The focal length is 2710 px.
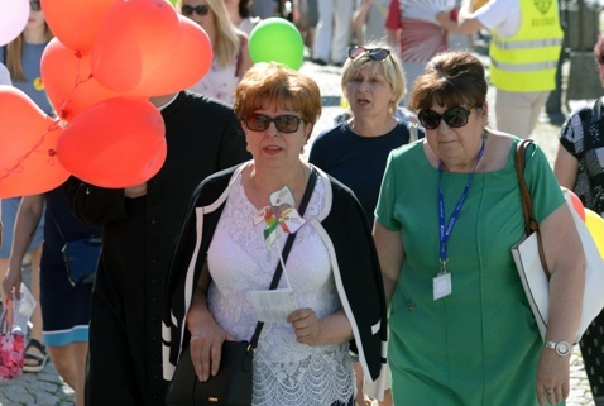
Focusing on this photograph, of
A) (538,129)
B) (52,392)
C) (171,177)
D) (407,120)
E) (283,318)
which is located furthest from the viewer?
(538,129)

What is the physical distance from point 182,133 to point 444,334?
1.37 m

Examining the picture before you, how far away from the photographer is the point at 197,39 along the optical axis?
8829mm

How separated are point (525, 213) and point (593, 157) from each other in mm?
2930

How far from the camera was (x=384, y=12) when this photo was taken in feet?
101

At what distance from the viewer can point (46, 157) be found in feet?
28.4

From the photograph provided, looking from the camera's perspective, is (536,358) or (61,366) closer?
(536,358)

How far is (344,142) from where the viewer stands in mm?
11253

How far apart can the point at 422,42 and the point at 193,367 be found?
15.8m

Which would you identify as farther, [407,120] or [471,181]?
[407,120]

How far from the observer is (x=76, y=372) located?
1188 cm

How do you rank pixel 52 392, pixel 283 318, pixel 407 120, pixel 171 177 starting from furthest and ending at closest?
pixel 52 392 → pixel 407 120 → pixel 171 177 → pixel 283 318

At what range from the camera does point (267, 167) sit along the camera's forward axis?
7.98 meters

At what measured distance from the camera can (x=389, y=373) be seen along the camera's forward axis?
919 cm

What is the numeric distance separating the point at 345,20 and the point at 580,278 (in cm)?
2913

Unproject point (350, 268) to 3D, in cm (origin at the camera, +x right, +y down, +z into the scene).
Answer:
(14, 19, 793)

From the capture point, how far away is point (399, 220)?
8.78m

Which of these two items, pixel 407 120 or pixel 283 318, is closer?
pixel 283 318

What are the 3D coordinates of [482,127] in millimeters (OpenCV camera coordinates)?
(572, -241, 8612)

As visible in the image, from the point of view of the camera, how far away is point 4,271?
16.0 metres

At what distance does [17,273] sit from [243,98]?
3.72 metres

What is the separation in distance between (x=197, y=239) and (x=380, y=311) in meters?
0.59

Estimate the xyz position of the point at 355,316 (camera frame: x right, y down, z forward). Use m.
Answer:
(0.16, 0.33, 7.93)
